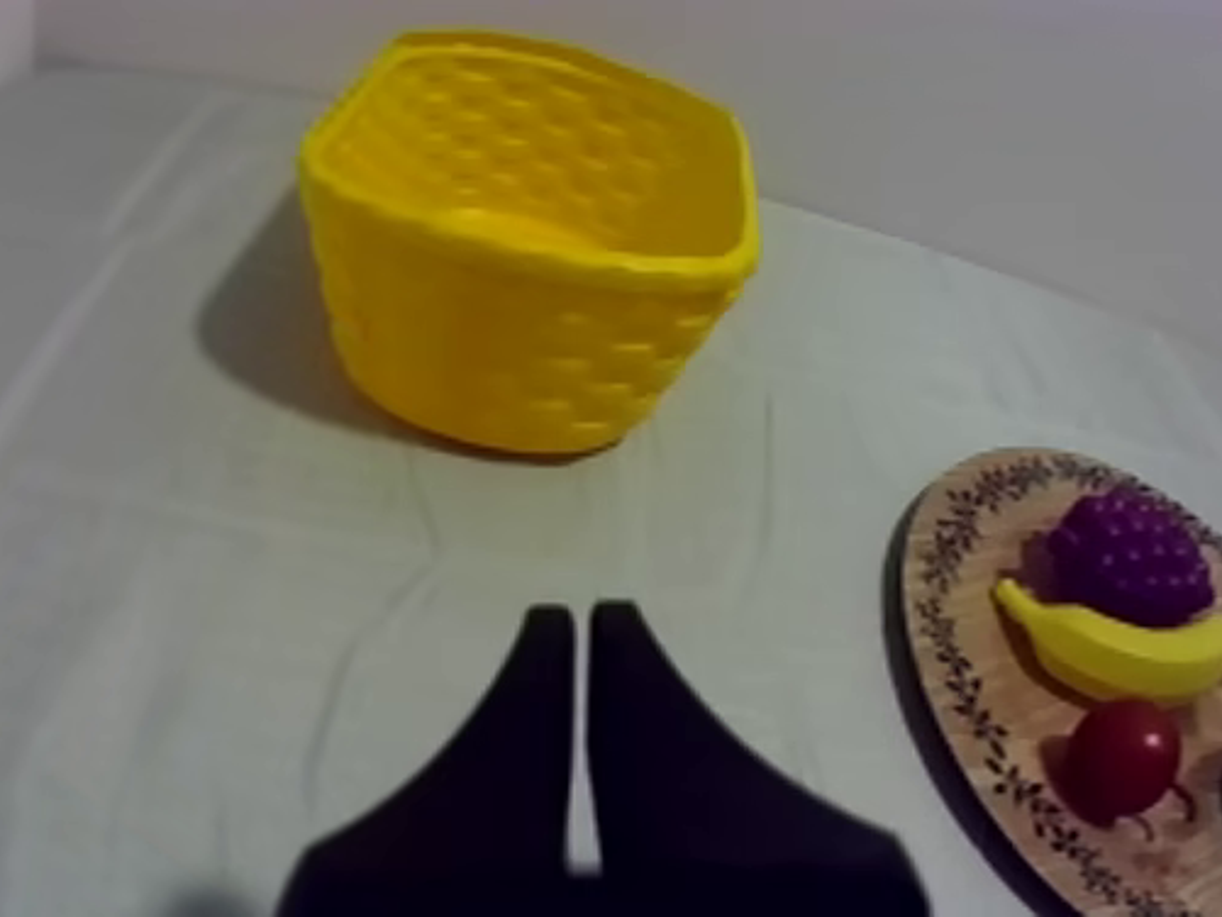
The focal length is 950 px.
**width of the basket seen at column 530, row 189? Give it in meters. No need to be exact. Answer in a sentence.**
The width of the basket seen at column 530, row 189 is 0.17 m.

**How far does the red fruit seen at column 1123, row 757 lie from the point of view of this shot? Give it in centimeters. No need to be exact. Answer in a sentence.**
The camera is separated from the red fruit seen at column 1123, row 757 by 31 cm.

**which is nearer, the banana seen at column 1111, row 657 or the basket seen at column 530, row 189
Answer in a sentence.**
Between the banana seen at column 1111, row 657 and the basket seen at column 530, row 189, the one that comes first in depth is the banana.

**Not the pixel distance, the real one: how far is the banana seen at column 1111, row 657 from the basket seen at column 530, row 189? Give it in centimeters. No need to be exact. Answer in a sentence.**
In the real scene, the banana seen at column 1111, row 657 and the basket seen at column 530, row 189 are separated by 41 cm, point to point.

